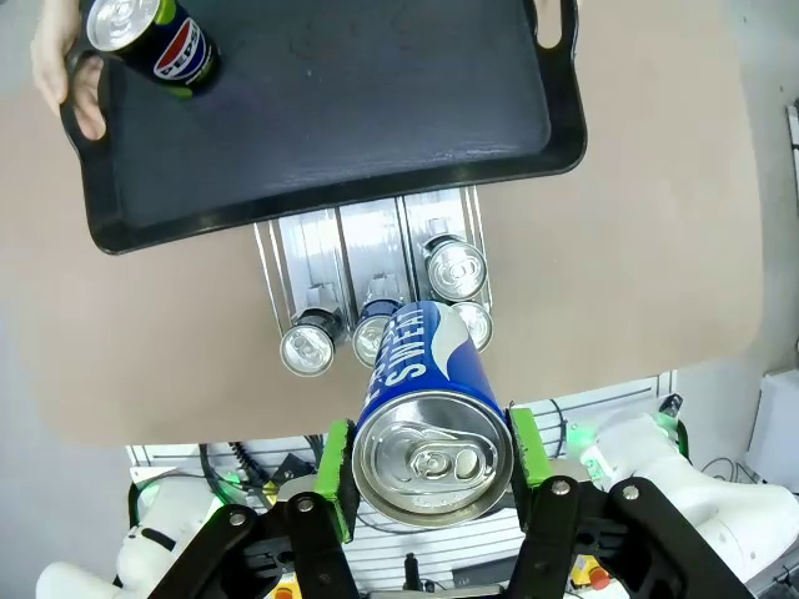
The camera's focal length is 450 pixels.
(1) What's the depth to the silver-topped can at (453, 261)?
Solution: The silver-topped can at (453, 261) sits 38.5 centimetres from the camera.
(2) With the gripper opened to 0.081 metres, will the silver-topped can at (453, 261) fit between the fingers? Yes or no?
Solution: Yes.
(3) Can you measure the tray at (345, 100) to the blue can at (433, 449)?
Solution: The segment joining the tray at (345, 100) and the blue can at (433, 449) has a length of 26.8 centimetres.
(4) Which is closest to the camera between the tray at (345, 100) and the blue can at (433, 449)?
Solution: Of the tray at (345, 100) and the blue can at (433, 449), the one in front from the camera's view is the blue can.
